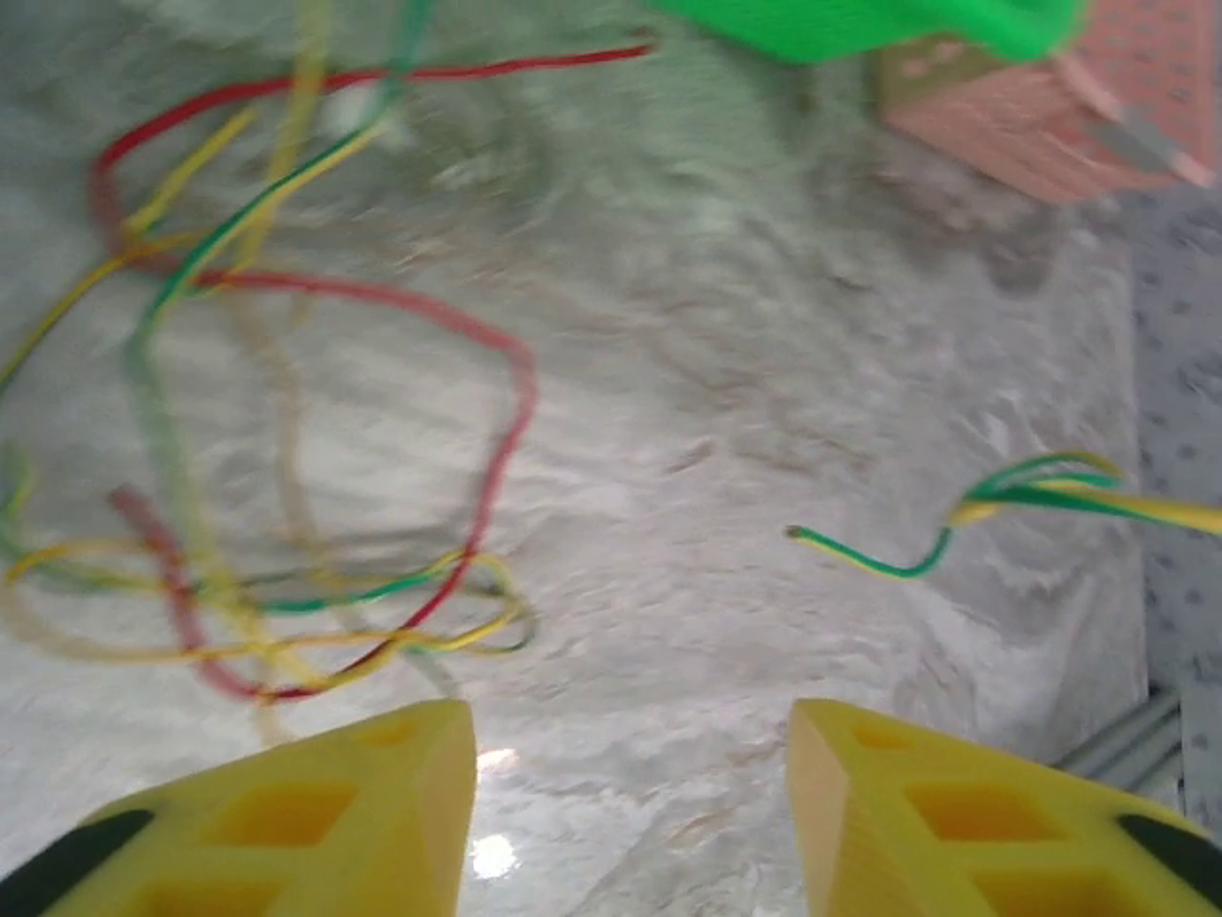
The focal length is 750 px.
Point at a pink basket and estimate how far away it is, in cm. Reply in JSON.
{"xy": [1110, 115], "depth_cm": 31.1}
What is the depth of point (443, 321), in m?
0.211
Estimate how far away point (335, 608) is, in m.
0.190
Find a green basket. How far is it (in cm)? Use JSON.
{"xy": [795, 29], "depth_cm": 26.2}
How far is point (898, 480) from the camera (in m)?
0.353
